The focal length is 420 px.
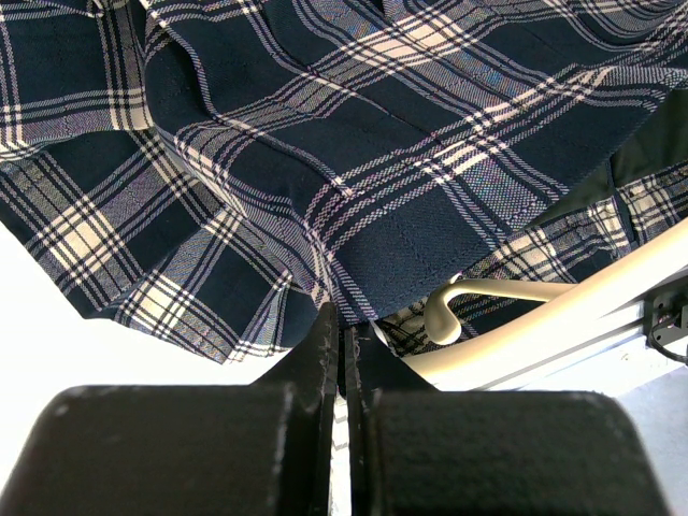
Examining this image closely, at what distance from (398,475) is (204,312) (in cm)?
27.0

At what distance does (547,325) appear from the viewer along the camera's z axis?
0.123 m

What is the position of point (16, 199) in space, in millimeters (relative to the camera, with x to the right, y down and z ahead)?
(-190, -34, 238)

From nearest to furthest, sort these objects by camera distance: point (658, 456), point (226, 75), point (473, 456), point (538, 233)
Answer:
1. point (473, 456)
2. point (226, 75)
3. point (538, 233)
4. point (658, 456)

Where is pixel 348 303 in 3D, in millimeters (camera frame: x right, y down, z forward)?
(1, 14, 129)

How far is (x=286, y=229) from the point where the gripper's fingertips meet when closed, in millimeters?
35

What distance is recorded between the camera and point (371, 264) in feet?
0.439

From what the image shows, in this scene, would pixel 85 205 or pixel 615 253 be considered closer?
pixel 85 205

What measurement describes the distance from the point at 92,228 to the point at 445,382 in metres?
0.230

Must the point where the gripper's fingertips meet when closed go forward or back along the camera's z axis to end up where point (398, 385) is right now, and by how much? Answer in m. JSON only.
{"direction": "back", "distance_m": 0.074}

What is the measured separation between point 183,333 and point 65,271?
8.0cm

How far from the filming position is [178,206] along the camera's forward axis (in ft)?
0.877

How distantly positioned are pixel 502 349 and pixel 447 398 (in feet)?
0.328

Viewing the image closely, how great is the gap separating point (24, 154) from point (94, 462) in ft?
0.883

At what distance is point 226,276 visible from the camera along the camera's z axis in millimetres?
280

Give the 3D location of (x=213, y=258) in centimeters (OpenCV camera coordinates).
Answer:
(-8.7, 0.0, 27.7)

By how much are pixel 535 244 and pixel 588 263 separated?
4.7 cm

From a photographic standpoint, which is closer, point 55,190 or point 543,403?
point 543,403

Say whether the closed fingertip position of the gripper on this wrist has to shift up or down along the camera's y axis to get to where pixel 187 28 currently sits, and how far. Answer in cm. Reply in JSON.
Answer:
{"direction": "up", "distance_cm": 12.8}

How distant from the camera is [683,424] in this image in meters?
0.509

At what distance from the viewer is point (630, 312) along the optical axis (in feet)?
1.393

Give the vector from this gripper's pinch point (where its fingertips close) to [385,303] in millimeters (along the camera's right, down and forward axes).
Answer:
(15, -4, -18)

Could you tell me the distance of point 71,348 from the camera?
0.928ft

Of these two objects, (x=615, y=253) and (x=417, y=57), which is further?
(x=615, y=253)

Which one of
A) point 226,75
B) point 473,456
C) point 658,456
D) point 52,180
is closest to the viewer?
point 473,456

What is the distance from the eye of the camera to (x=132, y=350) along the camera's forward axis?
0.293 meters

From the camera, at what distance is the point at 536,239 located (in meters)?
0.356
